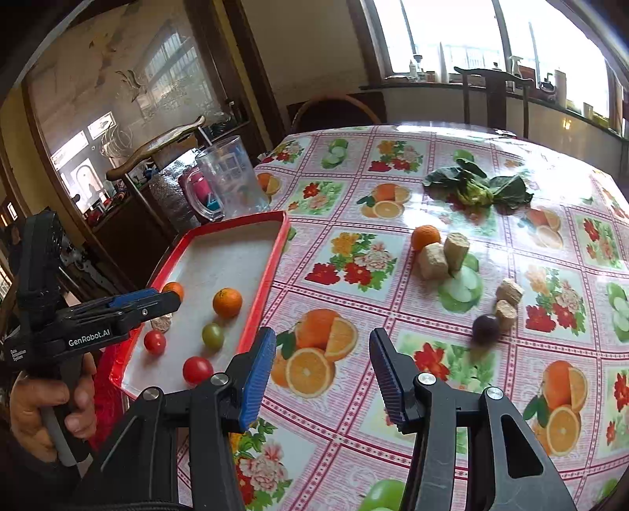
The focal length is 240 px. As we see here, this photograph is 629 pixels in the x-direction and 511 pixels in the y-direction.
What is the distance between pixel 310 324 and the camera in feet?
0.784

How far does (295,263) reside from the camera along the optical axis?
309 millimetres

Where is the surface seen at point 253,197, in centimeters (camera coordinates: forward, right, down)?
(37.8, -11.1, -12.0)

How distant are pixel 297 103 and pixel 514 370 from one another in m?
2.030

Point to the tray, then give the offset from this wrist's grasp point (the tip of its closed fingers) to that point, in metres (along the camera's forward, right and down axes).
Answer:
(271, 271), offset (0.151, -0.058, -0.035)

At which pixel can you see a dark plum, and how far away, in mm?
(486,329), 166 mm

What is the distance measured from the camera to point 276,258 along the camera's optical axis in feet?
0.967

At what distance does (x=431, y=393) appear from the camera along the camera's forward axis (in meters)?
0.068

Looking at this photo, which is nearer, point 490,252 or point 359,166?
point 490,252

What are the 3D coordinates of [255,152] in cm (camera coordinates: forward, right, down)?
(150.9, -45.5, -82.2)

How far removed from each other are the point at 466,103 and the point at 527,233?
4.066ft

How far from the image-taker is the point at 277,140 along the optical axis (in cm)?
173.0

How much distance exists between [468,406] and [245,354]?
9.0cm

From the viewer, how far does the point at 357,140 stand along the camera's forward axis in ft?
1.456

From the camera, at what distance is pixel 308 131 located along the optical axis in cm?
169.4

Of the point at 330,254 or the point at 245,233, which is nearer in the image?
the point at 330,254

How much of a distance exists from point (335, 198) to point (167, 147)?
69.6cm

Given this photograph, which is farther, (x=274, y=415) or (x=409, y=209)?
(x=409, y=209)

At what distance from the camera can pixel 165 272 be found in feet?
1.118
